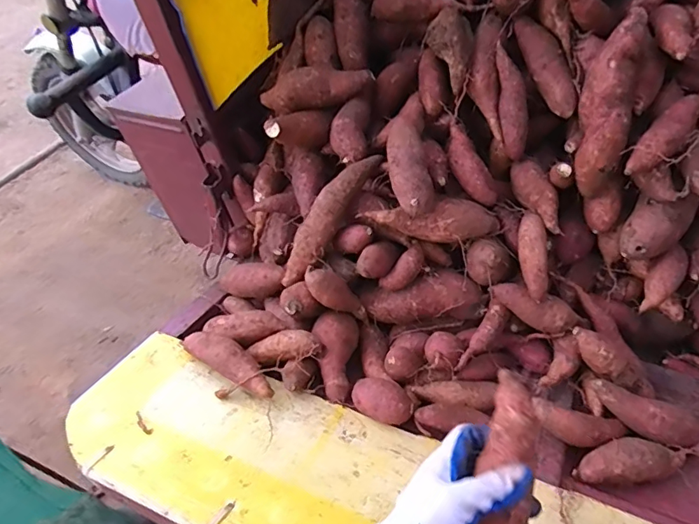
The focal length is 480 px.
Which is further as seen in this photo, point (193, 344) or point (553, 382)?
point (193, 344)

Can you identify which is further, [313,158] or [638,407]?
[313,158]

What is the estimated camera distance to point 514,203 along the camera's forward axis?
27.64 inches

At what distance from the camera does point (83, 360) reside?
5.498 ft

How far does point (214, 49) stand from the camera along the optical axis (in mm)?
733

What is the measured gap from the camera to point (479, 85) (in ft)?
2.186

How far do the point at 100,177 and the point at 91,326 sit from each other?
2.412 feet

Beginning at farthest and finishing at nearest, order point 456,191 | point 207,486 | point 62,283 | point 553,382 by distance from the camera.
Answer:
point 62,283, point 456,191, point 553,382, point 207,486

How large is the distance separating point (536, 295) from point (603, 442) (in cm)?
19.8

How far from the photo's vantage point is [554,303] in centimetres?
64.1

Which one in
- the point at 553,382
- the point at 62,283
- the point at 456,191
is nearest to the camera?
the point at 553,382

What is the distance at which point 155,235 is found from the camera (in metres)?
1.951

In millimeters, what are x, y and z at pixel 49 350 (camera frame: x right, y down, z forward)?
(-992, 293, 1710)

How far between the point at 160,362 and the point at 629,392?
0.638 meters

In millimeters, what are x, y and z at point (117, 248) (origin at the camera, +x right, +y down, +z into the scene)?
(-912, -52, 2011)

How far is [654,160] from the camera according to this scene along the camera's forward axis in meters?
0.580

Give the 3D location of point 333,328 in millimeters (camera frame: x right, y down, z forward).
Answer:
(-21, 94, 692)

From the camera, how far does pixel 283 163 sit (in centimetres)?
82.0

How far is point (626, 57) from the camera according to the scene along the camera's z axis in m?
0.571

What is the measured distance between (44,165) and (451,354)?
2250mm

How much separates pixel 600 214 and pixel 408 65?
0.360 metres

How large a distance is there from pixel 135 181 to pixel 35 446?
1088 mm

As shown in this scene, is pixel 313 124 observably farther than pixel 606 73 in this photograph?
Yes
